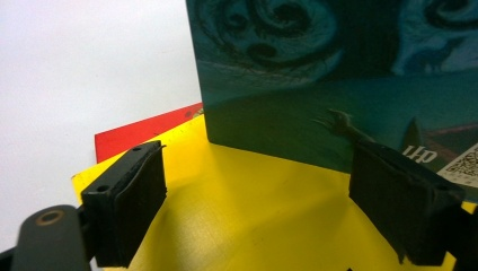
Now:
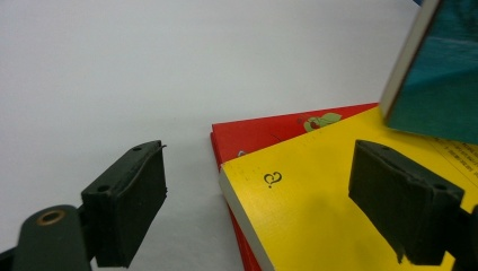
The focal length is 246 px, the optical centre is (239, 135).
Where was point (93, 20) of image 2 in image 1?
out of view
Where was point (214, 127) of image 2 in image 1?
[96, 136]
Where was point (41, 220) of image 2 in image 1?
on the gripper
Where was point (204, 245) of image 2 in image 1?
hidden
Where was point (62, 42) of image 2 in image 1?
out of view
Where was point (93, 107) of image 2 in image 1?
out of view
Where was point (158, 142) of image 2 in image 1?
on the gripper
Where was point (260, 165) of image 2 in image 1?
hidden
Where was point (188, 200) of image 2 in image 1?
hidden
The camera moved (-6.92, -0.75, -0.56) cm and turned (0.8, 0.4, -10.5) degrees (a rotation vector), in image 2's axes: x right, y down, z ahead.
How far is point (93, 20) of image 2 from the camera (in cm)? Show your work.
Match in image 1: out of view, so can't triangulate
Estimated depth ≈ 21.7 cm
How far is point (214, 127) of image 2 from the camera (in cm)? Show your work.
Match in image 1: (96, 136)
Lens distortion: small
With the camera's turn undone = (96, 136) rotated by (-0.8, -0.4, 10.5) degrees = (96, 113)
Parallax in x = 96 - 214 = -118 px
Pixels from centre = 96 - 239 = -143 px
Depth = (focal length × move right - pixels from centre × move ahead) / parallax = (246 × (-6.92) - (-143) × (-0.56)) / (-118) = (-1702.32 - 80.08) / (-118) = -1782.4 / (-118) = 15.1 cm
